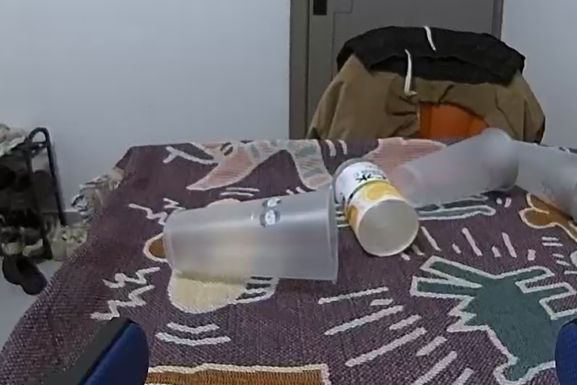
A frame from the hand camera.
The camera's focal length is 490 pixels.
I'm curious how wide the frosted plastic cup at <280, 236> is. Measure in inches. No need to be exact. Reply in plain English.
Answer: The physical width of the frosted plastic cup at <280, 236> comes out to 3 in.
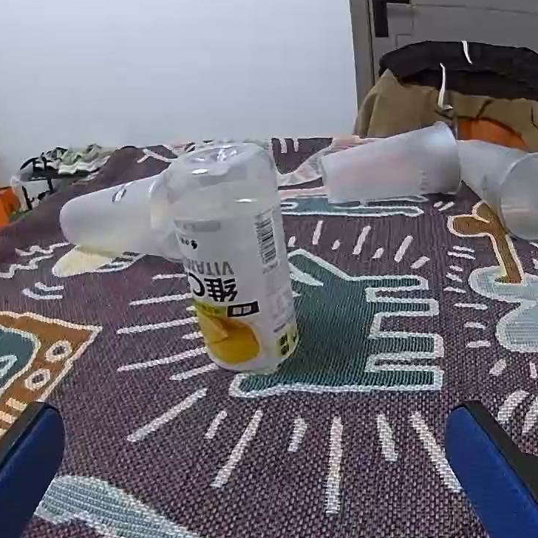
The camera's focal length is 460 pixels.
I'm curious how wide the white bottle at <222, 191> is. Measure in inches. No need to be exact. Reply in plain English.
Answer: The physical width of the white bottle at <222, 191> comes out to 2 in.
